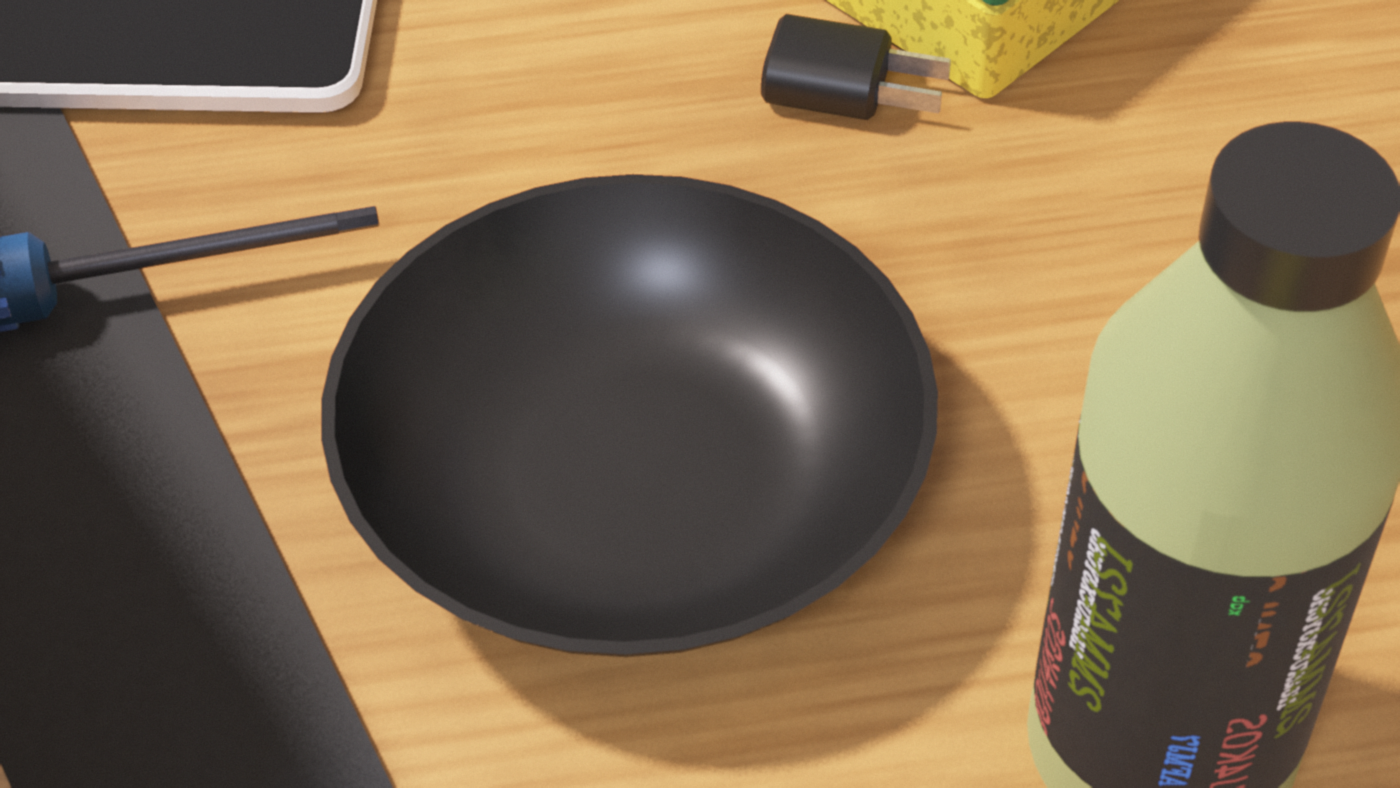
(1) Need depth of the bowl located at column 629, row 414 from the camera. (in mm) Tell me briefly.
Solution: Close to 566mm.
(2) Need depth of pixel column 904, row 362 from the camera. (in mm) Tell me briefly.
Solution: Close to 546mm.
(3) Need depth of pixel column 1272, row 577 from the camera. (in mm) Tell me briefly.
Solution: Close to 420mm.
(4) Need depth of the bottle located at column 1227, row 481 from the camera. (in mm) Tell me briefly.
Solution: Close to 406mm.
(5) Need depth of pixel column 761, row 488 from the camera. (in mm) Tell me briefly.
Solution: Close to 552mm.
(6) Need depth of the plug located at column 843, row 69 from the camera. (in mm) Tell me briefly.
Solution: Close to 623mm.
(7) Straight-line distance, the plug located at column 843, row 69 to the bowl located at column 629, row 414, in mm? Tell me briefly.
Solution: About 117mm apart.
